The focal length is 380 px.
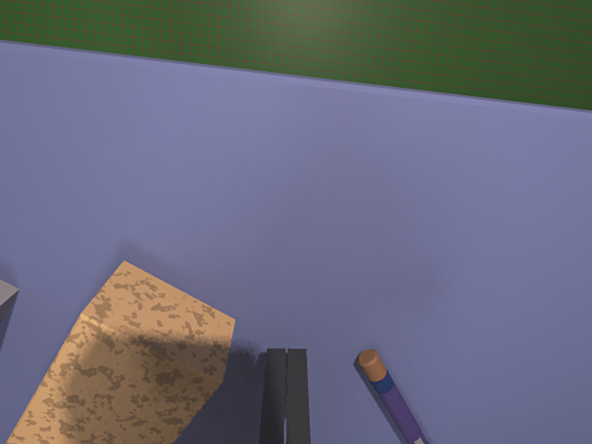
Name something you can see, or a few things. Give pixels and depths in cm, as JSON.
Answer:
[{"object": "box", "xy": [130, 367], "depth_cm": 13.0}, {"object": "pen", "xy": [390, 397], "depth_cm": 17.5}]

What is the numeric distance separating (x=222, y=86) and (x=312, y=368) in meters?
0.130

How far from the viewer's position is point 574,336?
0.176 m

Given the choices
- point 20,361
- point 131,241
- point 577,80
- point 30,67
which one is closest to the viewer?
point 30,67

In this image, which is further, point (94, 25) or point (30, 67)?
point (94, 25)

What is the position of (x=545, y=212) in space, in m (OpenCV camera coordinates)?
(0.099, -0.004, 0.151)

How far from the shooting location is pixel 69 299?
0.162m

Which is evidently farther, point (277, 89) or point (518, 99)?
point (518, 99)

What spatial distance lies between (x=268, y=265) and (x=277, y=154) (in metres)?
0.047

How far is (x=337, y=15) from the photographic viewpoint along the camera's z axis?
2.849 feet

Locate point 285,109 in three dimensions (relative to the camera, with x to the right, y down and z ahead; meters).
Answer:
(-0.004, -0.039, 0.133)

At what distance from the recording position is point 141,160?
0.139 meters

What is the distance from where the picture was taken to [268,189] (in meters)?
0.145

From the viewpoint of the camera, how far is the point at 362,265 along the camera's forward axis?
15.9 centimetres

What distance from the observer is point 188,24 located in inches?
34.22

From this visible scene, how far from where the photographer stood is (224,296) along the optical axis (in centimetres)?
16.3

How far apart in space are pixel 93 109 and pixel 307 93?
0.244ft
